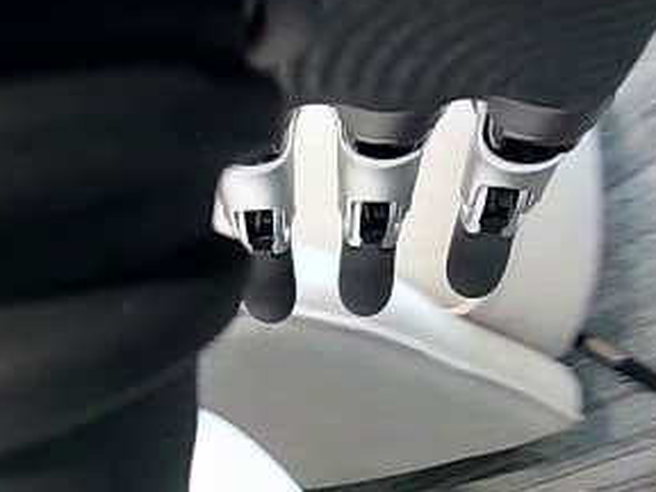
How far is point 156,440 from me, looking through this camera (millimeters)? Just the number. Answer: 61
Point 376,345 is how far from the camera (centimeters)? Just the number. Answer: 45.6
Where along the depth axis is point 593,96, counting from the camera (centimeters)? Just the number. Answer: 8.9
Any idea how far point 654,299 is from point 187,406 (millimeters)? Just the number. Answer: 752
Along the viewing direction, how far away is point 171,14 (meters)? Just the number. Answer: 0.051
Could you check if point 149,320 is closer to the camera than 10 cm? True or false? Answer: True
